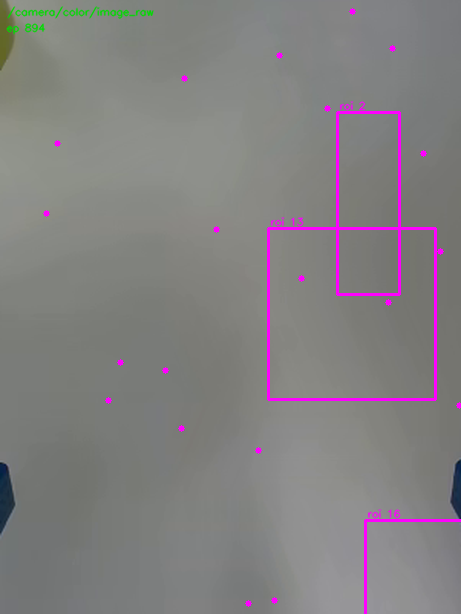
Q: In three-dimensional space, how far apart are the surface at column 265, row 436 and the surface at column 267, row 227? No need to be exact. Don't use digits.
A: Fourteen centimetres
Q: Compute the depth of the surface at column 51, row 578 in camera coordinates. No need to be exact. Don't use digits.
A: Thirty-three centimetres
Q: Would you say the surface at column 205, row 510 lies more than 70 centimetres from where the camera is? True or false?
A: False
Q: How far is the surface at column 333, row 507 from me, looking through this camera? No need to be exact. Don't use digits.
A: Thirty-three centimetres
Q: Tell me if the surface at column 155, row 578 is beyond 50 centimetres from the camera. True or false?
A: False
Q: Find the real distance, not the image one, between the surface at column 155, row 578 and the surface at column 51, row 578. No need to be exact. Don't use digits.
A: Six centimetres
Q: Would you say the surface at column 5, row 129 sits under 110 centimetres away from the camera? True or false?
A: True
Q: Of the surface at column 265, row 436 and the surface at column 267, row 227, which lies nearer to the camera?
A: The surface at column 265, row 436
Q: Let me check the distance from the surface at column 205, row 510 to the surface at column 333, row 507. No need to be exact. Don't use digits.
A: Seven centimetres
